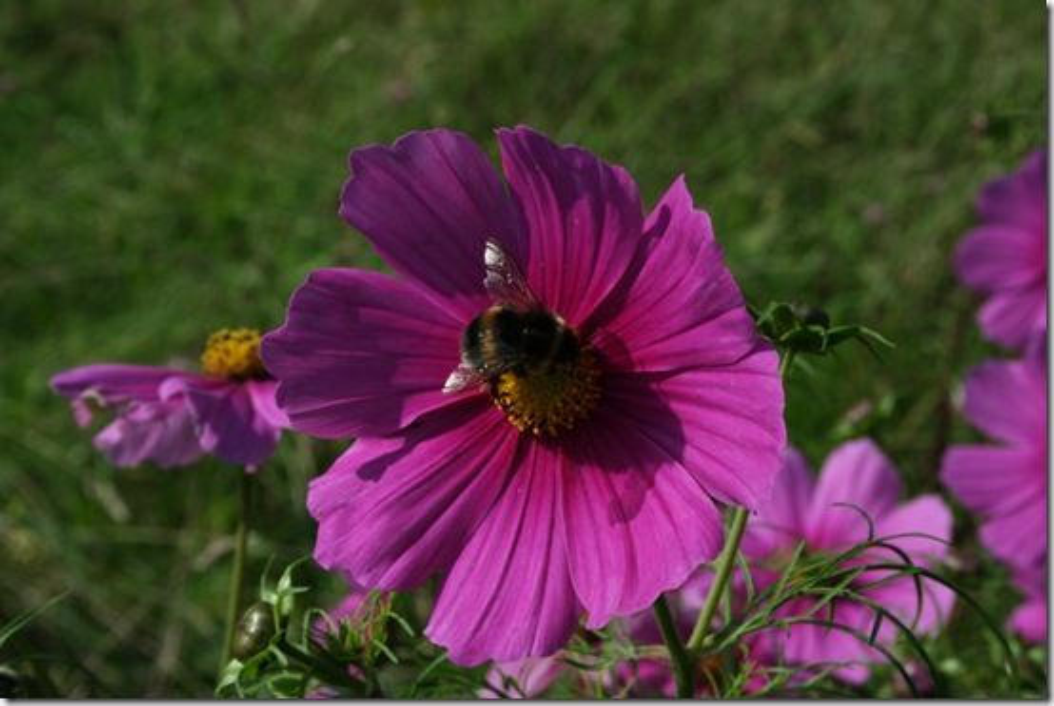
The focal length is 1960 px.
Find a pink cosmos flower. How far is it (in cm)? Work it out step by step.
Pixel: (529, 391)
Endpoints: (430, 132), (609, 619)
Size in pixels = √((609 - 430)² + (619 - 132)²) = 519 px
True size ≈ 7.3 cm
Depth = focal length × true size / size in pixels = 1960 × 7.3 / 519 = 27.6 cm
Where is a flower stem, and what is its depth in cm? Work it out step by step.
Pixel: (238, 566)
Endpoints: (221, 668), (248, 472)
Size in pixels = √((248 - 221)² + (668 - 472)²) = 198 px
True size ≈ 3.2 cm
Depth = focal length × true size / size in pixels = 1960 × 3.2 / 198 = 31.7 cm
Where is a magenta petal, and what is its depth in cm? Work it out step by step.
Pixel: (510, 573)
Endpoints: (484, 661), (550, 450)
Size in pixels = √((550 - 484)² + (661 - 450)²) = 221 px
True size ≈ 3.0 cm
Depth = focal length × true size / size in pixels = 1960 × 3.0 / 221 = 26.6 cm
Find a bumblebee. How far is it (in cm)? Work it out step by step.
Pixel: (510, 332)
Endpoints: (491, 385), (522, 274)
Size in pixels = √((522 - 491)² + (385 - 274)²) = 115 px
True size ≈ 1.6 cm
Depth = focal length × true size / size in pixels = 1960 × 1.6 / 115 = 27.3 cm
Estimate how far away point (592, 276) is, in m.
0.28
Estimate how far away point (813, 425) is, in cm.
48.7
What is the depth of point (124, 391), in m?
0.34
